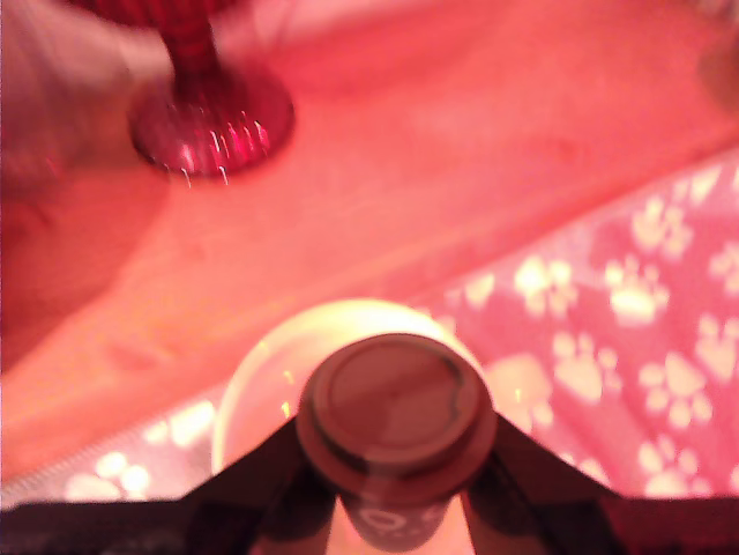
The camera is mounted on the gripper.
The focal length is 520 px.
Depth to the spot at pixel x=394, y=163, please. Give it in cm.
Answer: 29.3 cm
Let me know the depth of the spot at pixel x=161, y=193. Give it in cm.
Answer: 27.7 cm
Relative to the spot at pixel x=117, y=363, how far back does the spot at pixel x=320, y=97 sit, in cm?
Answer: 8.2 cm
Estimate how far from the lens the spot at pixel x=543, y=450 is. Give it in cm.
Answer: 9.2 cm
i need the depth for the spot at pixel x=127, y=134
Give it in cm.
Answer: 29.5 cm
please estimate depth for the spot at pixel x=661, y=346
Give it in cm.
Answer: 24.3 cm
